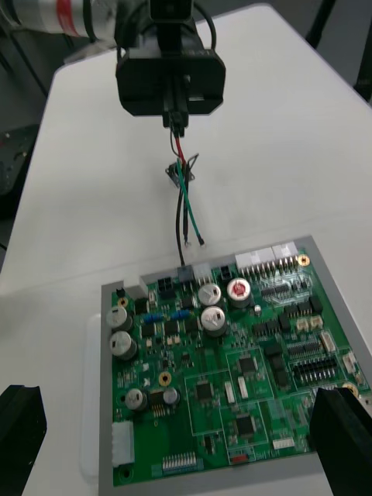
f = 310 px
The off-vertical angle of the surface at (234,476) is 87 degrees.
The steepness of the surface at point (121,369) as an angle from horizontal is 2 degrees.
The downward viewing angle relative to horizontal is 52 degrees.
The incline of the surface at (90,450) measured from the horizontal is 27 degrees.
